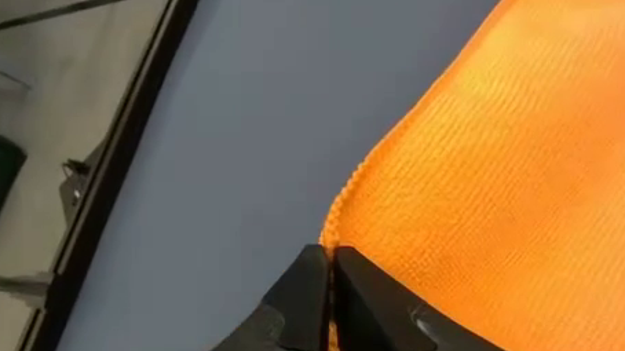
point <242, 225> distance from viewpoint (millimetres): 270
which nearer point <328, 174> or point <273, 43>: point <328, 174>
distance camera to point <13, 175> (millimetres): 2304
